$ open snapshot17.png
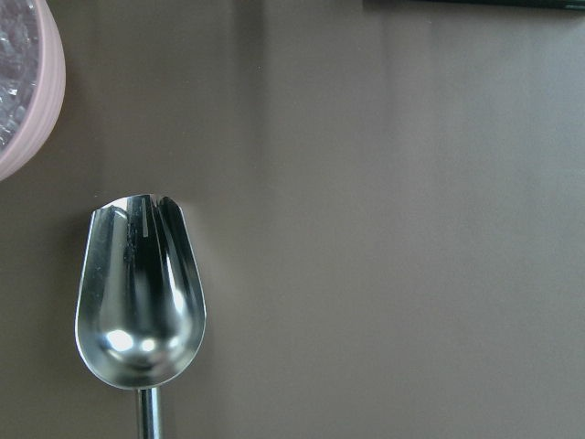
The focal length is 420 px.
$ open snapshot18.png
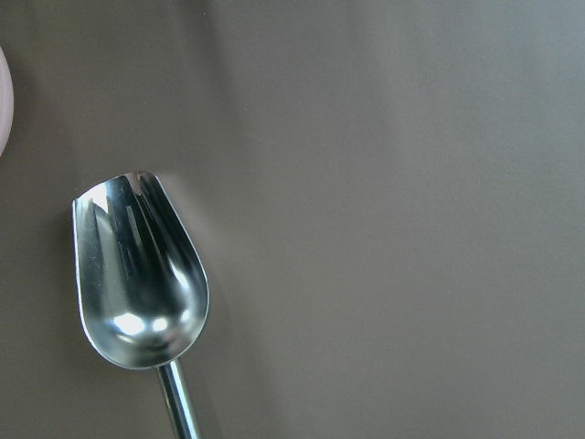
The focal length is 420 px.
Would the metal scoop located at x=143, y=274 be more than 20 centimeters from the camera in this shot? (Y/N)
Y

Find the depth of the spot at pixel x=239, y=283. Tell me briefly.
About 35.5 centimeters.

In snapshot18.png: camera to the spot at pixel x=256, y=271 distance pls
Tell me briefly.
Roughly 35.4 centimeters.

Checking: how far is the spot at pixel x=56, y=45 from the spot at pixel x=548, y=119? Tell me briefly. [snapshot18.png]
Estimated: 40.6 centimeters.

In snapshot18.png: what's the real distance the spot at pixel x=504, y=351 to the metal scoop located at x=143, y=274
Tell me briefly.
It comes to 30.4 centimeters.

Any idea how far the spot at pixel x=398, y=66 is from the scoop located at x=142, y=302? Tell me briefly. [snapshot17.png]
approx 29.5 centimeters

